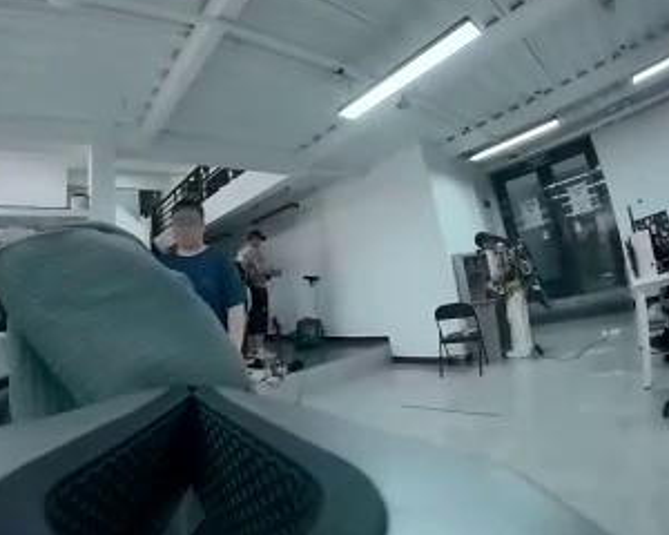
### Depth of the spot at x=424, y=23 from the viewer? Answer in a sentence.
Looking through the camera, the spot at x=424, y=23 is about 2.41 meters away.

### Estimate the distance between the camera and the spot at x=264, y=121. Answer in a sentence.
The distance from the camera to the spot at x=264, y=121 is 3.37 meters.

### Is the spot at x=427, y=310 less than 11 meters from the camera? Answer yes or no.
Yes

